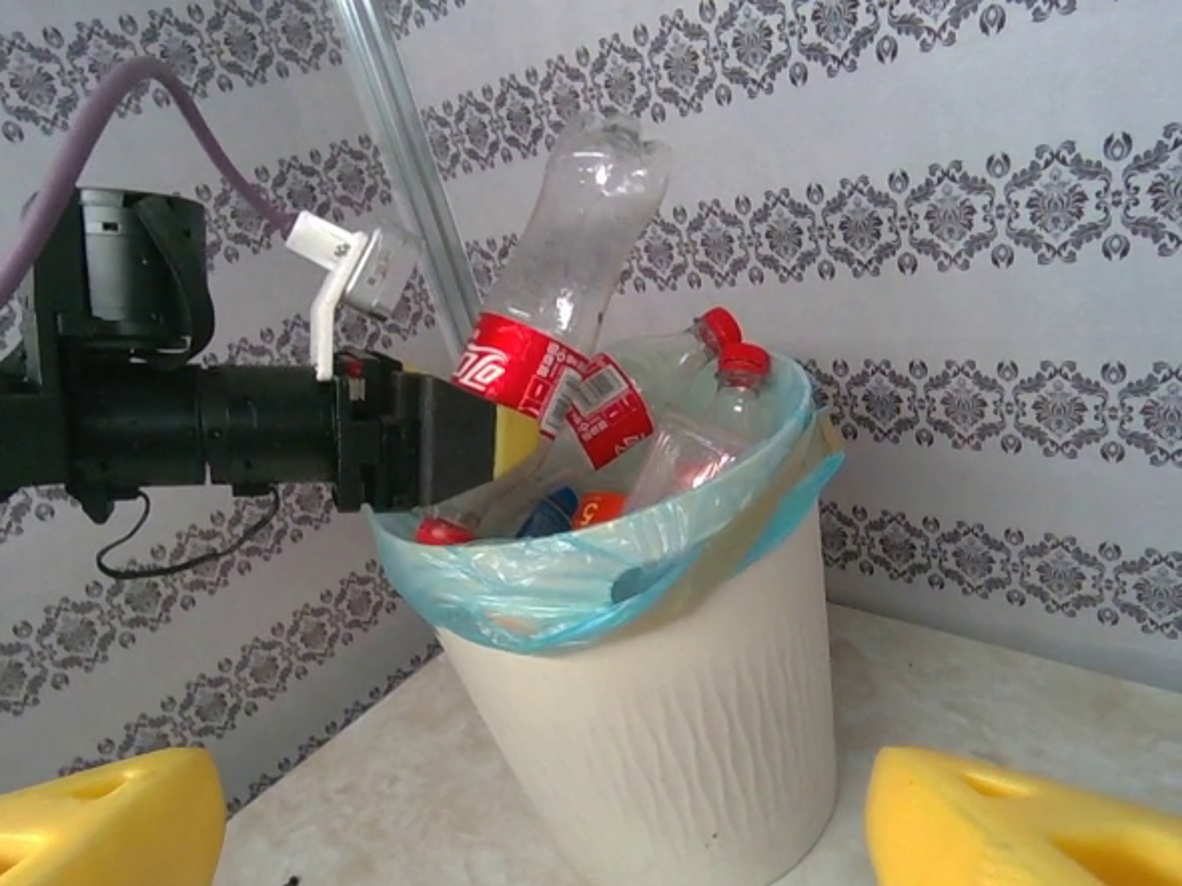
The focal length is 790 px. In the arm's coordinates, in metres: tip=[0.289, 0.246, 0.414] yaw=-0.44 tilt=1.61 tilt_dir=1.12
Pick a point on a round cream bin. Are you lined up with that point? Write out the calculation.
Round cream bin: pixel (672, 722)
Going straight down, the gripper lands: below the image
Error right in the image ≈ 0.005 m
Error up in the image ≈ 0.268 m
Image right, in the arm's axes = (cos(yaw), sin(yaw)) = (cos(-0.44), sin(-0.44)) = (0.905, -0.426)
Image up, in the arm's axes = (-sin(yaw), cos(yaw)) = (0.426, 0.905)
Move = error right * image right + error up * image up = 0.005 * (0.905, -0.426) + 0.268 * (0.426, 0.905) = (0.119, 0.240) m
Target = tip + move = (0.289, 0.246) + (0.119, 0.240) = (0.408, 0.486) m
Length of the move = sqrt(0.119^2 + 0.240^2) = 0.268 m
Lined up (within 0.02 m)? 0.268 >= 0.02, so no
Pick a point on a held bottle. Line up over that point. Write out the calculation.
Held bottle: pixel (571, 251)
Going straight down, the gripper lands: below the image
Error right in the image ≈ 0.022 m
Error up in the image ≈ 0.346 m
Image right, in the arm's axes = (cos(yaw), sin(yaw)) = (cos(-0.44), sin(-0.44)) = (0.905, -0.426)
Image up, in the arm's axes = (-sin(yaw), cos(yaw)) = (0.426, 0.905)
Move = error right * image right + error up * image up = 0.022 * (0.905, -0.426) + 0.346 * (0.426, 0.905) = (0.167, 0.304) m
Target = tip + move = (0.289, 0.246) + (0.167, 0.304) = (0.456, 0.550) m
Length of the move = sqrt(0.167^2 + 0.304^2) = 0.347 m
Lined up before the move (within 0.02 m)? 0.347 >= 0.02, so no
